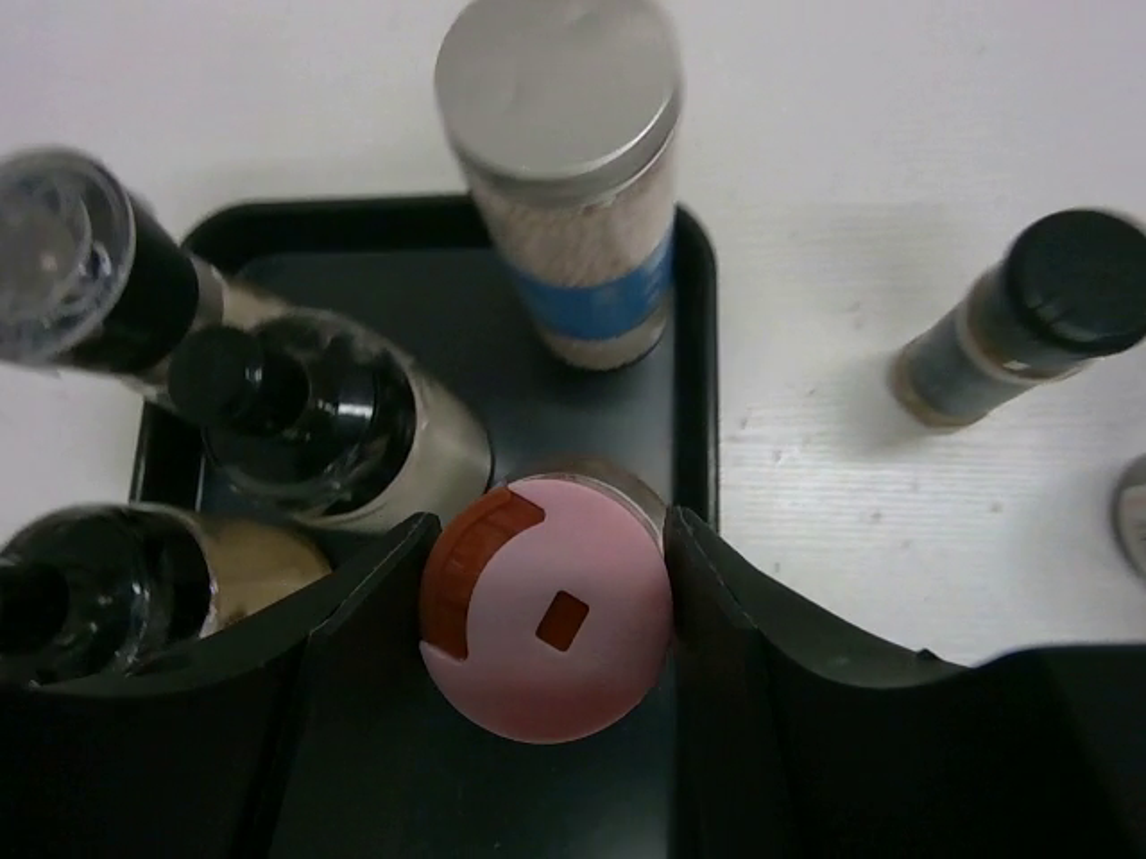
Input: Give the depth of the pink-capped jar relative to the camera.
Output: Approx. 12.4 cm.
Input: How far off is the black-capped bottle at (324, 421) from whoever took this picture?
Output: Approx. 18.7 cm.
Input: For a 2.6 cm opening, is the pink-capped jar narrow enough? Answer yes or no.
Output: No.
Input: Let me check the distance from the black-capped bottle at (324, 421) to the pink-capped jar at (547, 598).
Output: Approx. 9.4 cm.
